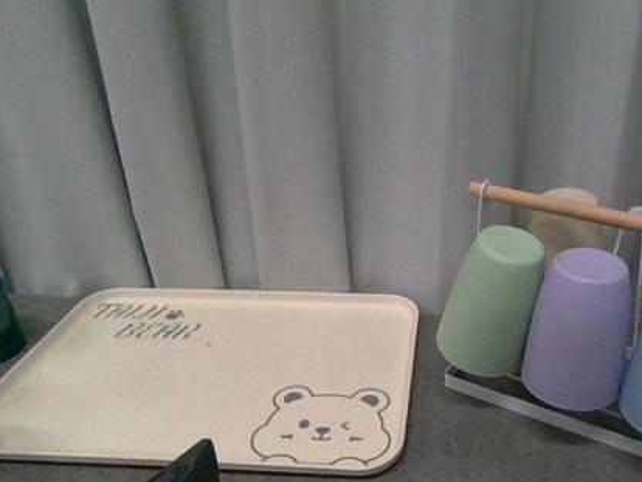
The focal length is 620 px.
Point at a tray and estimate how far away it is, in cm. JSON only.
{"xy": [292, 378], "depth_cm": 59.0}
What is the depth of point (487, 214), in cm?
56.6
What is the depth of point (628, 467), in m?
0.492
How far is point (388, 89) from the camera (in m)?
0.582
